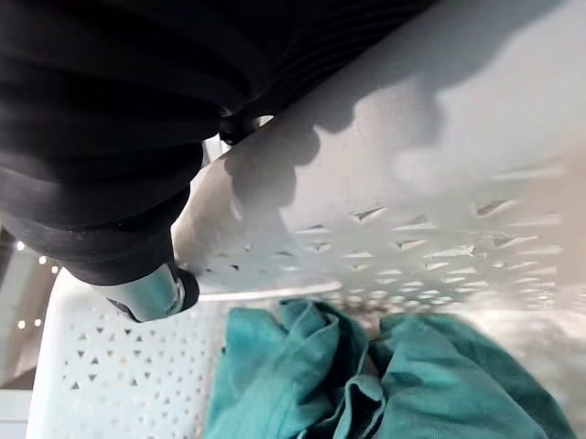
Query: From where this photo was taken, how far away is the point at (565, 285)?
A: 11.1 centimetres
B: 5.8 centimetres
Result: A: 11.1 centimetres
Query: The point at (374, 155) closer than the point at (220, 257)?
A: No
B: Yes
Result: B: Yes
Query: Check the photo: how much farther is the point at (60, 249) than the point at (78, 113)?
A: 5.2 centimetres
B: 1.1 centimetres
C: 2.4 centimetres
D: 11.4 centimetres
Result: C: 2.4 centimetres
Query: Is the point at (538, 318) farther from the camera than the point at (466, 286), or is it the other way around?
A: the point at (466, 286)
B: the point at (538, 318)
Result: B: the point at (538, 318)
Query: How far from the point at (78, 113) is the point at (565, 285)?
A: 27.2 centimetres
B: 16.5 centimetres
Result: B: 16.5 centimetres
